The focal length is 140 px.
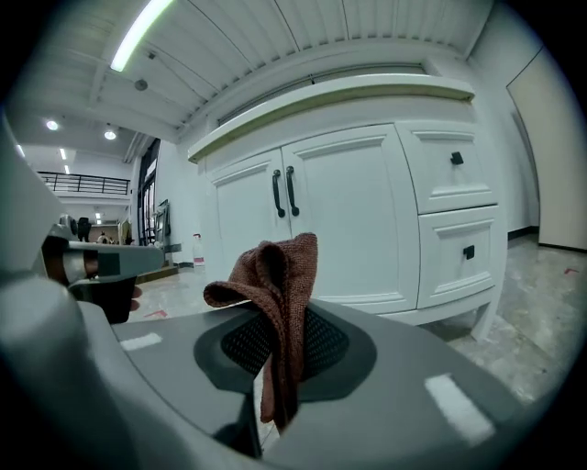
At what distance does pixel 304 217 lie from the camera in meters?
0.326

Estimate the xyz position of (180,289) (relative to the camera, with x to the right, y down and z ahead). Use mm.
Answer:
(-1069, 563, 1055)

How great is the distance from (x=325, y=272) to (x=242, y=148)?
423mm

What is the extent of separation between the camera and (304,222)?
0.326 meters

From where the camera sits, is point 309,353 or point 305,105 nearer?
point 309,353

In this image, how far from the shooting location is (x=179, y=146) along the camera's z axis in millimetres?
2197

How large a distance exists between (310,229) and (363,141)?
0.795ft

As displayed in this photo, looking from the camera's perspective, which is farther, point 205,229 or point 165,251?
point 165,251

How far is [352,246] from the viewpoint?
0.295 metres

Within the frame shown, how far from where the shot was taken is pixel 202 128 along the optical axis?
1.918m

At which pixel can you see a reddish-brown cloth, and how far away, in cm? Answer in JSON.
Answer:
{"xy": [271, 295], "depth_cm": 8.6}

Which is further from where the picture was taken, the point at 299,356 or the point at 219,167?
the point at 219,167

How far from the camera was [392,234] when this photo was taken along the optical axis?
26.4 centimetres

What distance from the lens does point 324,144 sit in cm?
29.8

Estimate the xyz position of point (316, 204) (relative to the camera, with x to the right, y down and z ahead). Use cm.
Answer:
(5.8, -6.2, 31.8)

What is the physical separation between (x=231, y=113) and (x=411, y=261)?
2.962m

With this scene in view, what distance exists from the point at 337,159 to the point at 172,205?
10.504 feet

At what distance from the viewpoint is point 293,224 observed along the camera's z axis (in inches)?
13.17
